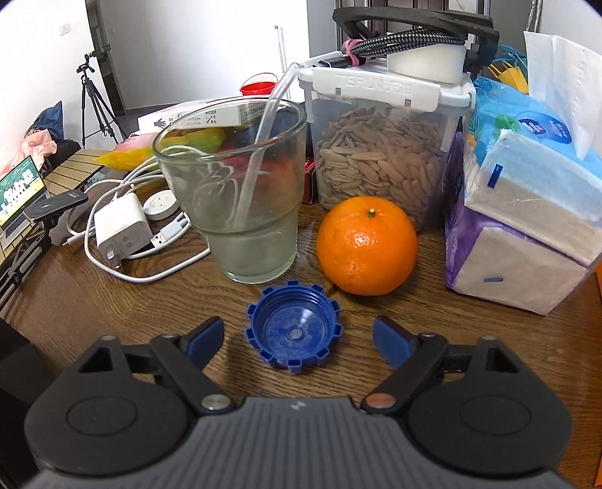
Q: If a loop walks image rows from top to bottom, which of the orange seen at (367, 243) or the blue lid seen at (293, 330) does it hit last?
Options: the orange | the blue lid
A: the blue lid
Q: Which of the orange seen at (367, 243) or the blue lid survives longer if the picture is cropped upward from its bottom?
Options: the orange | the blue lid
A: the orange
